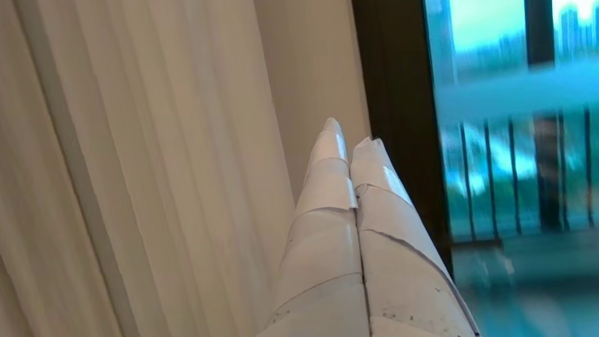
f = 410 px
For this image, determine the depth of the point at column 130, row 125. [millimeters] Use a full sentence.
The picture puts the point at column 130, row 125 at a depth of 505 mm.
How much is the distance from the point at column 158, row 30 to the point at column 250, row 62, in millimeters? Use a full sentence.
Taking depth into account, the point at column 158, row 30 and the point at column 250, row 62 are 112 mm apart.
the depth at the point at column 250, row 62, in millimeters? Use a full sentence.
Along the camera's viewing axis, the point at column 250, row 62 is 500 mm out.
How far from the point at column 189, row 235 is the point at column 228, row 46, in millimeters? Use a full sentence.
Measured in 3D, the distance from the point at column 228, row 46 to the point at column 189, row 235 is 232 mm.
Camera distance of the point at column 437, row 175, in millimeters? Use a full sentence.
Seen from the camera, the point at column 437, row 175 lies at a depth of 650 mm.
